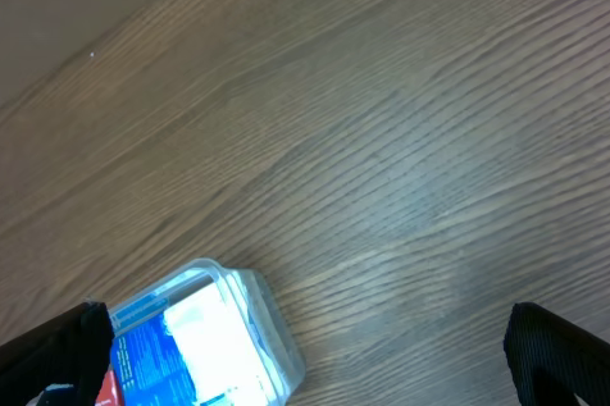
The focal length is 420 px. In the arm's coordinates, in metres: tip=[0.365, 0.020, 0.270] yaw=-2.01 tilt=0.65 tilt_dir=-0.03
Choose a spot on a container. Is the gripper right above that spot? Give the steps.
Container: pixel (205, 350)
Where the gripper would land: (399, 263)
Gap right in the picture ≈ -0.161 m
Gap up in the picture ≈ -0.073 m
Picture right, in the arm's axes = (cos(yaw), sin(yaw)) = (cos(-2.01), sin(-2.01)) = (-0.425, -0.905)
Picture up, in the arm's axes = (-sin(yaw), cos(yaw)) = (0.905, -0.425)
Move = gap right × picture right + gap up × picture up = -0.161 × (-0.425, -0.905) + (-0.073) × (0.905, -0.425) = (0.002, 0.177) m
Goal = tip + move = (0.365, 0.020) + (0.002, 0.177) = (0.367, 0.197) m
Distance to move = √(0.002² + 0.177²) = 0.177 m
Lined up (within 0.02 m)? 0.177 ≥ 0.02, so no
